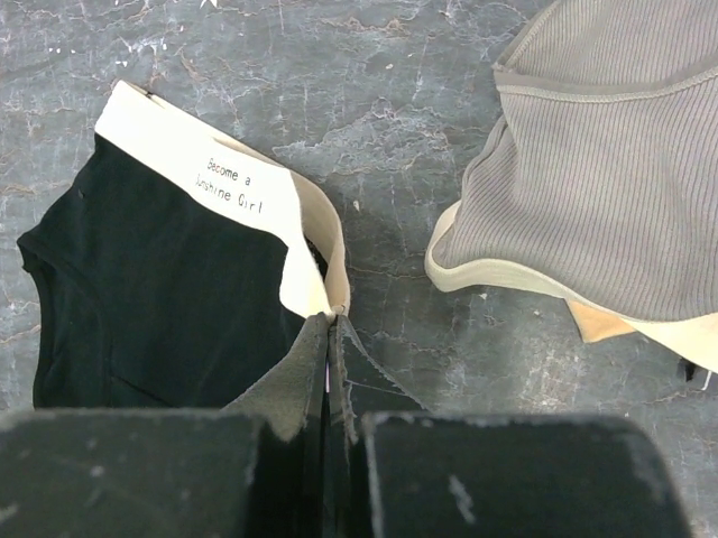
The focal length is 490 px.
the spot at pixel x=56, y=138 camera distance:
31.9 cm
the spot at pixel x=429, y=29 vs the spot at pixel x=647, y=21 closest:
the spot at pixel x=647, y=21
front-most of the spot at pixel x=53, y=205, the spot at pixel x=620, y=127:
the spot at pixel x=620, y=127
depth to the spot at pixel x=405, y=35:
25.4 cm
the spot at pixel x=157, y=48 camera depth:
29.8 cm
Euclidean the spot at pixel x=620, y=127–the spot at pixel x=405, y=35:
12.3 cm
